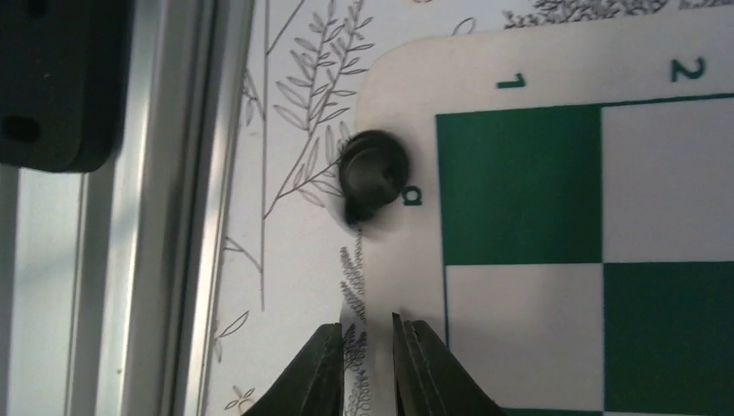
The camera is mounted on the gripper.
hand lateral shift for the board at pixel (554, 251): 4.3 centimeters to the right.
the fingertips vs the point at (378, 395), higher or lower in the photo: Higher.
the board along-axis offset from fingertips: 0.6 centimeters.
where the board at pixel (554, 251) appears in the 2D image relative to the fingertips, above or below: Above.
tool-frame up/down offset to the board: 2.4 centimeters up.
